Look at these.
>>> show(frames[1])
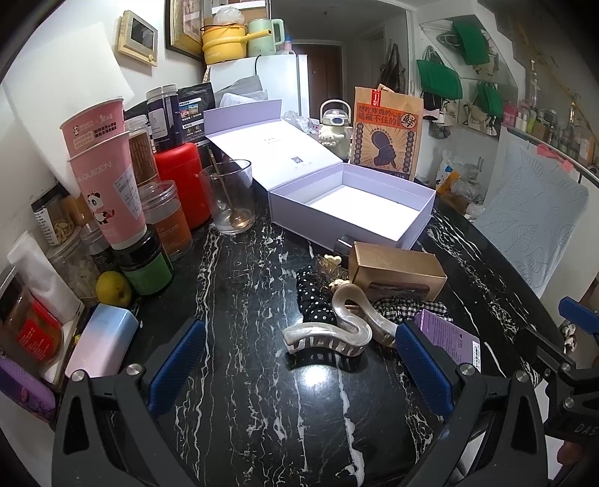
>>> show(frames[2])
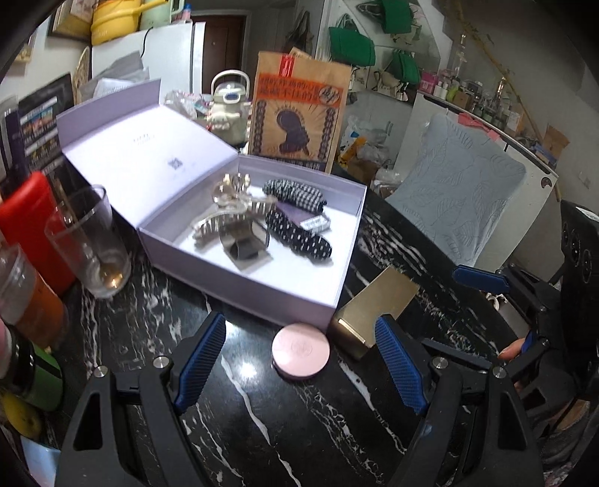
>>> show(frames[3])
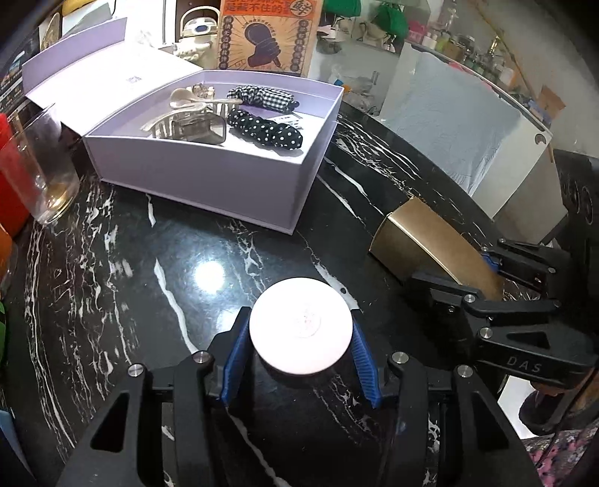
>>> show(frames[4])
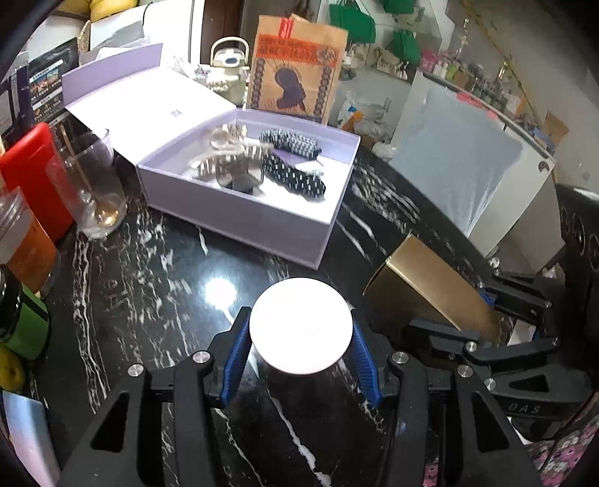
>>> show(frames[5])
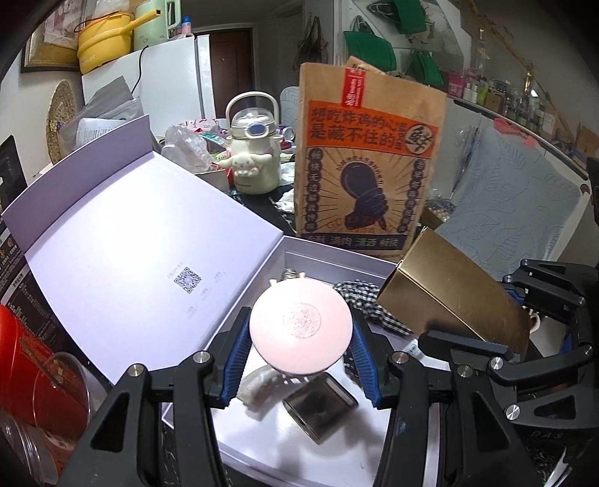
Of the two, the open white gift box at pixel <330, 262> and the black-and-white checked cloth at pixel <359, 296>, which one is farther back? open white gift box
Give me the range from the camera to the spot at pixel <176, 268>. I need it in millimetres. 182
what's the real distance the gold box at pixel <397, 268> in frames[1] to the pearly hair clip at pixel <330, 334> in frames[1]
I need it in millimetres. 89
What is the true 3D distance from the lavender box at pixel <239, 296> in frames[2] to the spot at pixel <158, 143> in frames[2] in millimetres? 268
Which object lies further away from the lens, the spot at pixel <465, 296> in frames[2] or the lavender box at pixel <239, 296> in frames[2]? spot at pixel <465, 296> in frames[2]
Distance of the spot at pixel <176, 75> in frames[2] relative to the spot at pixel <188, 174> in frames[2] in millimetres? 833
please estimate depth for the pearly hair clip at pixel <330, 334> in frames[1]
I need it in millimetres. 189
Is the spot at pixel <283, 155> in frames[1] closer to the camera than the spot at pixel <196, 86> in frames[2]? yes
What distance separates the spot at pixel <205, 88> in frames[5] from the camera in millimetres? 649
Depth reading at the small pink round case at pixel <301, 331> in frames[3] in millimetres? 102
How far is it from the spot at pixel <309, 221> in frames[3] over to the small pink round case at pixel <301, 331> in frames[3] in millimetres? 95
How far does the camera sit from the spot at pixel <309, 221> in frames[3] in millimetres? 175
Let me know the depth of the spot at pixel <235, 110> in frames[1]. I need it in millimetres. 435
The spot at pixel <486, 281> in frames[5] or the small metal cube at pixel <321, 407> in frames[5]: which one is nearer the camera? spot at pixel <486, 281> in frames[5]
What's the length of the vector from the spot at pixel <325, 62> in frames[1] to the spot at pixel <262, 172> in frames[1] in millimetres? 4003
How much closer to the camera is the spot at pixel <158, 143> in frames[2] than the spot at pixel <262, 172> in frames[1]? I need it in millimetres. 116
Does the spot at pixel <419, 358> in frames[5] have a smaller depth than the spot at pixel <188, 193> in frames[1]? yes
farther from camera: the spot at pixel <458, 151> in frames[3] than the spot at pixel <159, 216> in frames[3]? yes
